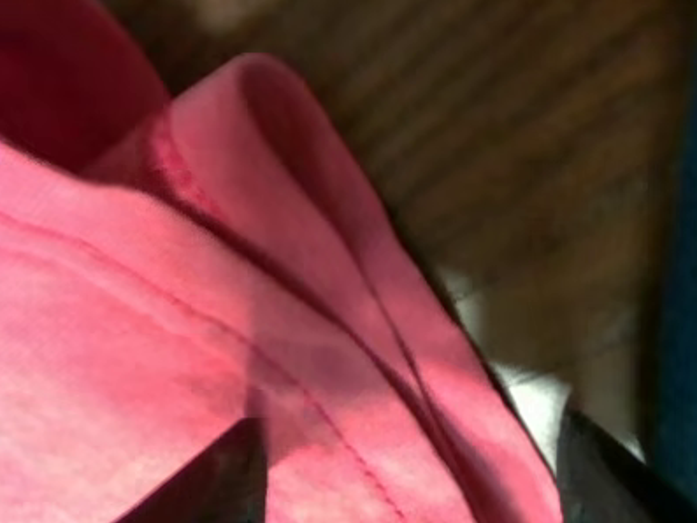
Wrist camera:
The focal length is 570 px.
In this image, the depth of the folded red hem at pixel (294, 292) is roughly 88 millimeters.
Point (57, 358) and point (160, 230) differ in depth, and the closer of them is point (160, 230).
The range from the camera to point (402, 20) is 75 millimeters.
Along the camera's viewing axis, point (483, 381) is 89 millimeters out.
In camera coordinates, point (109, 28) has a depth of 87 millimeters.
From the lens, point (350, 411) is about 94 millimeters away.
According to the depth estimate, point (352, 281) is 87 millimeters from the camera.
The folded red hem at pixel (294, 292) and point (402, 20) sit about 42 millimeters from each other.
